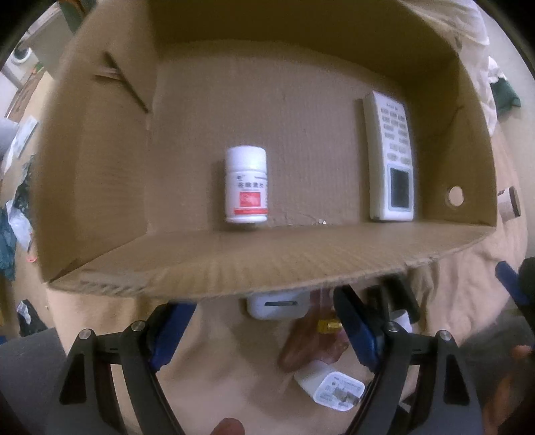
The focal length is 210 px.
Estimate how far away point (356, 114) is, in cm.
16.0
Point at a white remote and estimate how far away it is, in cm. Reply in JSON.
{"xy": [387, 132], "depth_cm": 14.6}
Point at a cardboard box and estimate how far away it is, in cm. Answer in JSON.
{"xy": [162, 85], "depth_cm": 12.4}
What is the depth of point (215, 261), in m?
0.071
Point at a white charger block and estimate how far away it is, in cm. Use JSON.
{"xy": [331, 388], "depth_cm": 10.3}
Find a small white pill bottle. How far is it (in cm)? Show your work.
Pixel: (246, 181)
Endpoints: (246, 145), (246, 223)
Apparent span = 223 − 145 = 78 px
Actual span ≈ 4.9 cm
Depth = focal length × actual span / apparent span = 210 × 4.9 / 78 = 13.2 cm
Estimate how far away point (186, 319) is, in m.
0.093
